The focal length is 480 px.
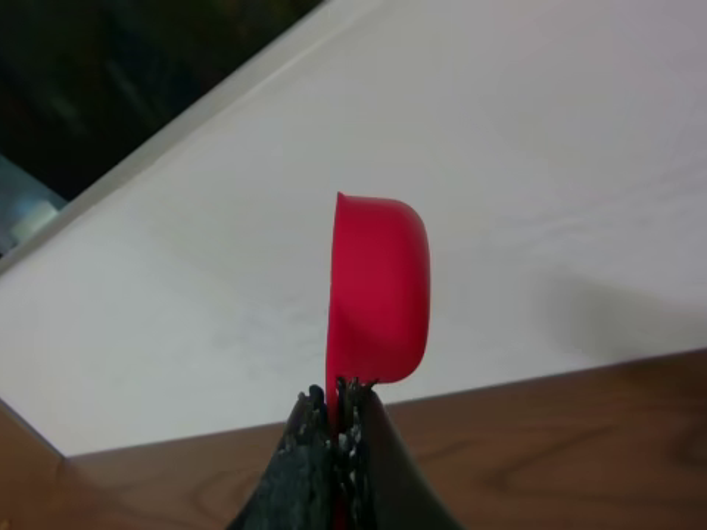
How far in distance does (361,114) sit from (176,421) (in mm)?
581

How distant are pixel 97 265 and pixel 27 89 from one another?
1.08 m

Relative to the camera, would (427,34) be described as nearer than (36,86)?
Yes

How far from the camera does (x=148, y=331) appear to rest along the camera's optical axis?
62.3 centimetres

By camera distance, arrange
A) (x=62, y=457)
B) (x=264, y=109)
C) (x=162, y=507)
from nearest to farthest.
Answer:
(x=264, y=109), (x=162, y=507), (x=62, y=457)

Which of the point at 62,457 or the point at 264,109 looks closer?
the point at 264,109

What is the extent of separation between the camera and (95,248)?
567mm

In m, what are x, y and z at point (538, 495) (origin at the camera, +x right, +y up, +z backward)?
(0.140, -0.176, -0.371)

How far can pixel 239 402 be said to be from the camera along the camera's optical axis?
64.7 cm

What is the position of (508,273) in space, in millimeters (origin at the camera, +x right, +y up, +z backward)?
(131, -7, -413)

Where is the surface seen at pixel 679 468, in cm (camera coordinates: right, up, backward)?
(22.0, -13.8, -33.5)

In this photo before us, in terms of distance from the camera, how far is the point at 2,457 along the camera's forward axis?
0.86 m

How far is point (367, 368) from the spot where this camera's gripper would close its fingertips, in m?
0.02

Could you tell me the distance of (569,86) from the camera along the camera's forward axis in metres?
0.32

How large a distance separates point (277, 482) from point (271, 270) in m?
0.44

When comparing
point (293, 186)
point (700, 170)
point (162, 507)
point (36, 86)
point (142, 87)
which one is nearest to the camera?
point (700, 170)

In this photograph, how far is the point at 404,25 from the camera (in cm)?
33.5

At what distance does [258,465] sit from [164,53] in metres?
1.27

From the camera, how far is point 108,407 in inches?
30.61

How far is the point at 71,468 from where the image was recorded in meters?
0.89

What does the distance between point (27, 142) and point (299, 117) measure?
1.35 m

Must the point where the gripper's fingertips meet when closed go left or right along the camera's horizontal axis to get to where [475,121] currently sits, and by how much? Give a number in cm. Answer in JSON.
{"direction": "right", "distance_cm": 9.4}

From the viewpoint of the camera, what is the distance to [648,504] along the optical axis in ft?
1.07

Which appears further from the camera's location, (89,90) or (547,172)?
(89,90)

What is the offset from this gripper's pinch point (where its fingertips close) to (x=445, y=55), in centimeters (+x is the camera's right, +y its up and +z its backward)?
(7.0, 18.1, -24.2)

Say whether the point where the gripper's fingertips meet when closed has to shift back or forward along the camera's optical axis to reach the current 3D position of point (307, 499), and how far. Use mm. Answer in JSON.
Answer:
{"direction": "back", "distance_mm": 32}

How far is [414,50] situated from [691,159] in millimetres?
198
